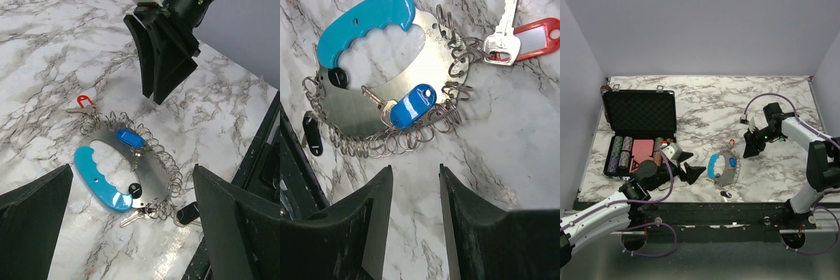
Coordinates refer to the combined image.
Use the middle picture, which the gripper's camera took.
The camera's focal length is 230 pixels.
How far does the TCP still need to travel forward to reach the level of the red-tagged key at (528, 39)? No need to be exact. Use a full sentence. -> The forward offset of the red-tagged key at (528, 39) from the gripper's fingertips along the tool axis is 71 millimeters.
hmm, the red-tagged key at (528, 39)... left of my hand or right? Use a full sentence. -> Compared with the jaws, the red-tagged key at (528, 39) is off to the right.
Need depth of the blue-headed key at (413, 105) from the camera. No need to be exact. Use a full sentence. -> The distance from the camera to the blue-headed key at (413, 105) is 197 millimeters.
